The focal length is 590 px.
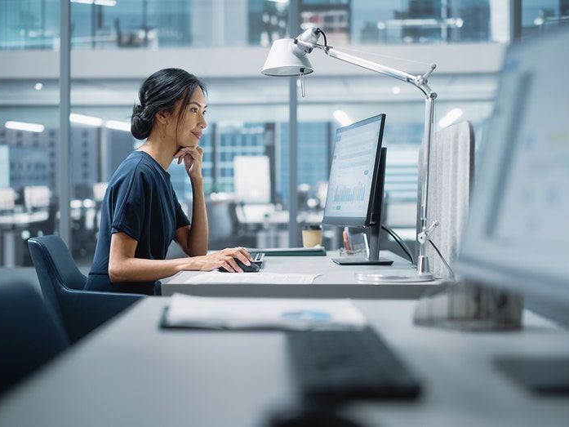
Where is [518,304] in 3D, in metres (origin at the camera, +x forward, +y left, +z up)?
(1.00, -0.40, -0.16)

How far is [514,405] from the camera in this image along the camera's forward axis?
60 centimetres

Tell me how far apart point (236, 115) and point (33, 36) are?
157cm

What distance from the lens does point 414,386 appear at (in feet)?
2.00

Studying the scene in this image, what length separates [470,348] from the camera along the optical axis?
0.85m

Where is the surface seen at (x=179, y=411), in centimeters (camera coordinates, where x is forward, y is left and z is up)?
(60, 11, -20)

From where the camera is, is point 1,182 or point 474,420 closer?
point 474,420

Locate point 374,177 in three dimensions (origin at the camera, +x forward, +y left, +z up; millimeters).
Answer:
(1896, -290, 116)

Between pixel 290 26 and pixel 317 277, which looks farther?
pixel 290 26

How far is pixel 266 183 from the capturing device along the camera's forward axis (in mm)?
4099

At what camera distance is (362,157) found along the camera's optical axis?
2.04 m

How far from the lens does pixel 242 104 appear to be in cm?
416

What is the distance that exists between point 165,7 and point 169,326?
3700mm

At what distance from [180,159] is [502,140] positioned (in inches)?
73.3

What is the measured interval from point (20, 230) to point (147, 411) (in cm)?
427

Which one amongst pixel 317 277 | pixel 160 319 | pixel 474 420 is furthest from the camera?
pixel 317 277

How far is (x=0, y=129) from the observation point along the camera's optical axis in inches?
175

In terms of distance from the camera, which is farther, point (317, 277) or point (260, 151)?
point (260, 151)

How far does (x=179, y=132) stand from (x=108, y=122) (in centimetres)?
220

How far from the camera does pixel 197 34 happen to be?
422cm

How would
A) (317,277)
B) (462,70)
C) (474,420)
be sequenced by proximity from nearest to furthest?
(474,420)
(317,277)
(462,70)

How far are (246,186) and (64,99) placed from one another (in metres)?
1.41

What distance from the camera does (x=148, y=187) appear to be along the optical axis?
2.04 metres
